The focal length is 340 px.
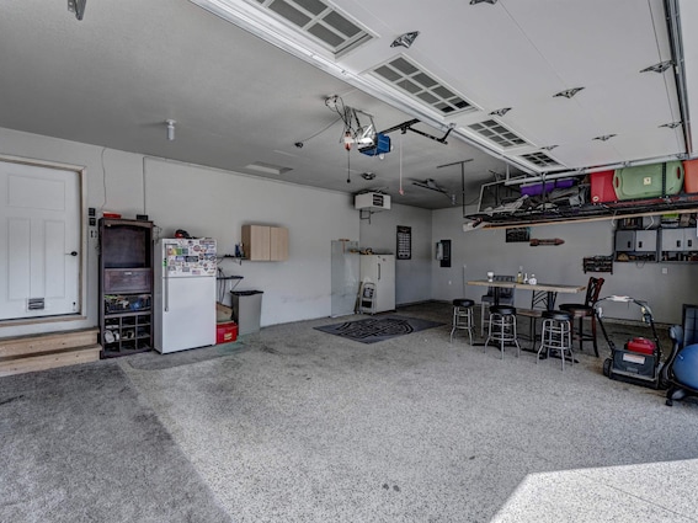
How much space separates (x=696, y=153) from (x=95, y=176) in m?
7.89

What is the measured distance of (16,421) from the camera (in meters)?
2.93

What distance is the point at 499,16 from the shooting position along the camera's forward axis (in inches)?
72.4

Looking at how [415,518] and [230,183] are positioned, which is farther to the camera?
[230,183]

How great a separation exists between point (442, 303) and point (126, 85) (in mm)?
8967

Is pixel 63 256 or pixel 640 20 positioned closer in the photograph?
pixel 640 20

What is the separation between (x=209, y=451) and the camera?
2.51 meters

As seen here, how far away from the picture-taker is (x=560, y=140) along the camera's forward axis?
3799mm

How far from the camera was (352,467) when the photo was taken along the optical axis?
233 cm

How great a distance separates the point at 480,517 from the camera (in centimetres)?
187

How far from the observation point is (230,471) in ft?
7.45

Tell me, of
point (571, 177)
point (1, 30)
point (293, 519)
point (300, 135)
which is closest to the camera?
point (293, 519)

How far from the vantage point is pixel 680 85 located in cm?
251

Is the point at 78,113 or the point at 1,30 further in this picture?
the point at 78,113

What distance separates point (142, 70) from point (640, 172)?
19.9ft

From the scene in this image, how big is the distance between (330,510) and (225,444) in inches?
41.6

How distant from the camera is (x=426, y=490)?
2096 millimetres

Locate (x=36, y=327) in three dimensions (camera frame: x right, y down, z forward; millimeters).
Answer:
(-4128, 876, 4542)

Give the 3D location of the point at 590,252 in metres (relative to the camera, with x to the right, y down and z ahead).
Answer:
(5.25, -0.19, 7.47)

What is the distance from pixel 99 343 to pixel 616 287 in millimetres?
9407

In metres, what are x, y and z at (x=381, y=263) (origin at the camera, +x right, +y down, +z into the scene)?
(0.77, 0.06, 8.23)

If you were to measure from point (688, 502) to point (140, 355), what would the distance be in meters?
5.71

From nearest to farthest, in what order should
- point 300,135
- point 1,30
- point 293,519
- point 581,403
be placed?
point 293,519, point 1,30, point 581,403, point 300,135
